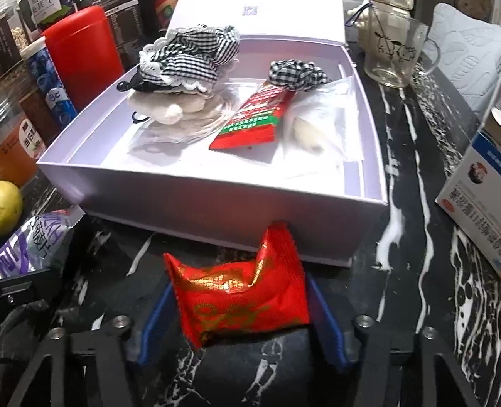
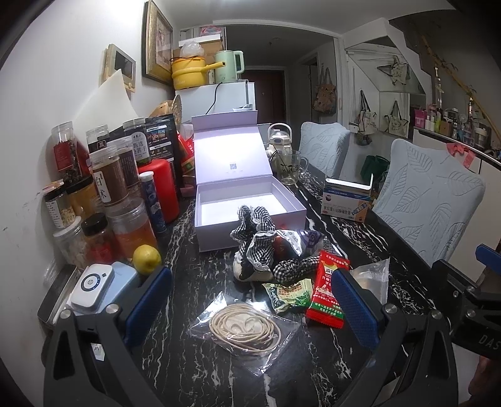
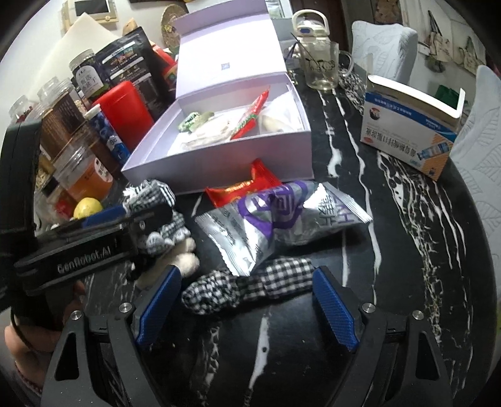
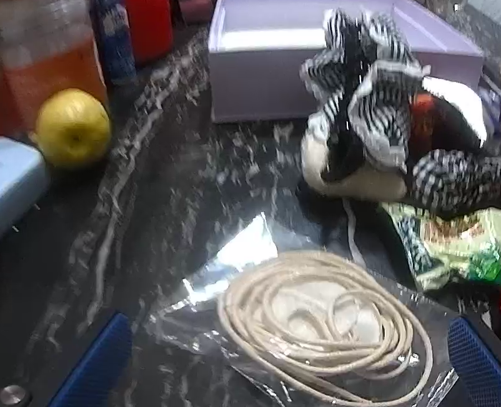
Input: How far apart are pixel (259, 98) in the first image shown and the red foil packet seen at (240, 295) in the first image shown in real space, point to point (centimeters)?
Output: The estimated distance from the red foil packet seen at (240, 295) in the first image shown to pixel (259, 98) in the first image shown is 17.3 centimetres.
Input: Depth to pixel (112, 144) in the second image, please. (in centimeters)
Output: The image puts pixel (112, 144) in the second image at a depth of 29.1 centimetres.
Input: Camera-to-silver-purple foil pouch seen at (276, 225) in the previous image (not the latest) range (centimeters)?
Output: The distance from the camera to the silver-purple foil pouch seen at (276, 225) in the previous image (not the latest) is 12.8 centimetres.
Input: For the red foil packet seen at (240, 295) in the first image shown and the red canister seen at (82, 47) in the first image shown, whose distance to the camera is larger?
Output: Depth comparison of the red foil packet seen at (240, 295) in the first image shown and the red canister seen at (82, 47) in the first image shown: the farther is the red canister.
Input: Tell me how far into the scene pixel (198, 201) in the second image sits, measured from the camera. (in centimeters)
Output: Measured from the camera, pixel (198, 201) in the second image is 46.7 centimetres away.
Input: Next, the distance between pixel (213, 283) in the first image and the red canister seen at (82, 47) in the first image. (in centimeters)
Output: From pixel (213, 283) in the first image to the red canister seen at (82, 47) in the first image it is 29.7 centimetres.
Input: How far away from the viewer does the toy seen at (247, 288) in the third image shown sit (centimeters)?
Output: The distance from the camera to the toy seen at (247, 288) in the third image shown is 12.0 centimetres.
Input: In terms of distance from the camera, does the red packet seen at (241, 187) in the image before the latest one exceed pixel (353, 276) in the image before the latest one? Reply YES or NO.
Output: YES
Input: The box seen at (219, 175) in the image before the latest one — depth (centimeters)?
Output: The distance from the camera to the box seen at (219, 175) in the image before the latest one is 19.9 centimetres.
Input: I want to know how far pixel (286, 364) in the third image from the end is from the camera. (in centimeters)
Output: The distance from the camera to pixel (286, 364) in the third image from the end comes out to 17.0 centimetres.
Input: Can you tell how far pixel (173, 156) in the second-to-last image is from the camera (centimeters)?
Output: From where the picture was taken, pixel (173, 156) in the second-to-last image is about 18.0 centimetres away.
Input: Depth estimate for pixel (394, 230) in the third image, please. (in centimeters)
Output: The distance from the camera to pixel (394, 230) in the third image comes out to 13.5 centimetres.
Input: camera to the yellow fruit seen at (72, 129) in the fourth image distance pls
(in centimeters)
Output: Measured from the camera, the yellow fruit seen at (72, 129) in the fourth image is 22.3 centimetres away.
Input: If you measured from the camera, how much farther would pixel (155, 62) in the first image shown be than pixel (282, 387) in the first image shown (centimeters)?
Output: The front-to-back separation from pixel (282, 387) in the first image shown back to pixel (155, 62) in the first image shown is 5.1 centimetres.
